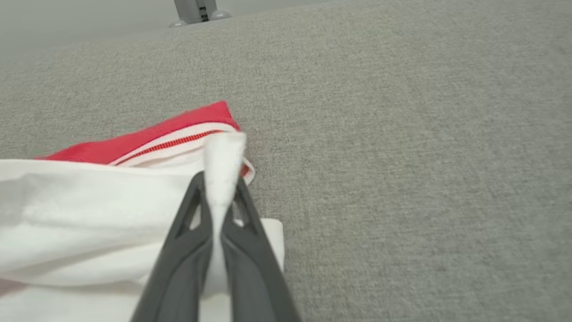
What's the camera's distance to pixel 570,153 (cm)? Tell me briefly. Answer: From where the picture was taken, pixel 570,153 is about 18.2 centimetres away.
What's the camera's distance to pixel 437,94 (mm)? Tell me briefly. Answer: Measured from the camera, pixel 437,94 is 213 millimetres away.
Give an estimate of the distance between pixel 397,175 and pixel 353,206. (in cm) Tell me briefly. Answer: The real-world distance between pixel 397,175 and pixel 353,206 is approximately 2.6 centimetres.
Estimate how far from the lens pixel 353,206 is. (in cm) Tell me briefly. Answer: The estimated depth of pixel 353,206 from the camera is 16.3 centimetres.
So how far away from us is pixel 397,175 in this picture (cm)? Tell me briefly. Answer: From where the picture was taken, pixel 397,175 is about 17.4 centimetres away.
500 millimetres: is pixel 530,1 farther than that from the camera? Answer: Nope.
